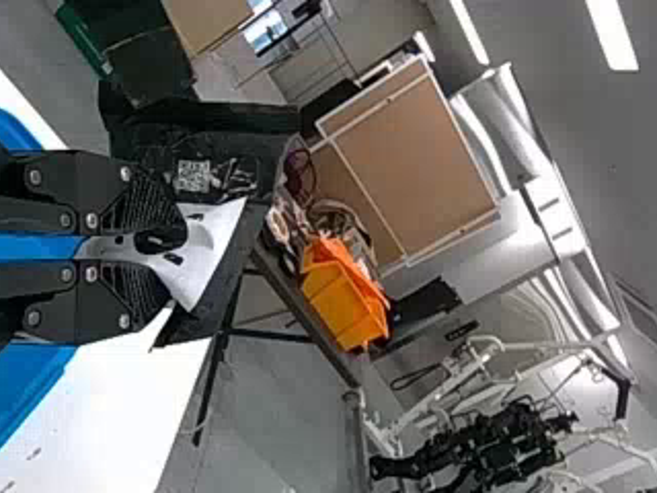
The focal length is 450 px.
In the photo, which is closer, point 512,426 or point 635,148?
point 512,426

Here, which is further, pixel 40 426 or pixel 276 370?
pixel 276 370

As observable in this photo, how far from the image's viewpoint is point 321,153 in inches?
131.50

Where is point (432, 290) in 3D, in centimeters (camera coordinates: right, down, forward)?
(121.5, 51.9, 527.3)

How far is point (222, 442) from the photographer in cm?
185.8

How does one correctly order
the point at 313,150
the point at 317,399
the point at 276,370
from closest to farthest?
the point at 276,370 → the point at 317,399 → the point at 313,150

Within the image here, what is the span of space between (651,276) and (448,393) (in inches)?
82.17

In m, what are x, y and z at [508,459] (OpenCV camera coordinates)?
(1.101, 1.306, 2.749)

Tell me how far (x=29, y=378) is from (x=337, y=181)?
3.13 meters

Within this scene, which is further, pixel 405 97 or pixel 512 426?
pixel 405 97

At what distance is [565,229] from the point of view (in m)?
4.21

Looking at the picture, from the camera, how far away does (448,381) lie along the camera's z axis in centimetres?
343.0

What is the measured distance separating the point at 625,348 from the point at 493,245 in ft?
6.98

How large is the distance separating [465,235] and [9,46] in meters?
3.13

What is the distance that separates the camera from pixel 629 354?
533.4 cm

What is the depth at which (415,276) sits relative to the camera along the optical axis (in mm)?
5350

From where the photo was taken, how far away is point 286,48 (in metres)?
5.61

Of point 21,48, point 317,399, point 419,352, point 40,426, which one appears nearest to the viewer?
point 40,426

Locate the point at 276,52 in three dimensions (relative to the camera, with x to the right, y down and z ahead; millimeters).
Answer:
(-667, -2468, 5621)

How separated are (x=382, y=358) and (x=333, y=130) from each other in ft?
8.92

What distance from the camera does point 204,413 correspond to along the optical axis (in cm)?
173.5

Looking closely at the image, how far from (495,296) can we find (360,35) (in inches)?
142.50

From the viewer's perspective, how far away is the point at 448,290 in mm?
5154
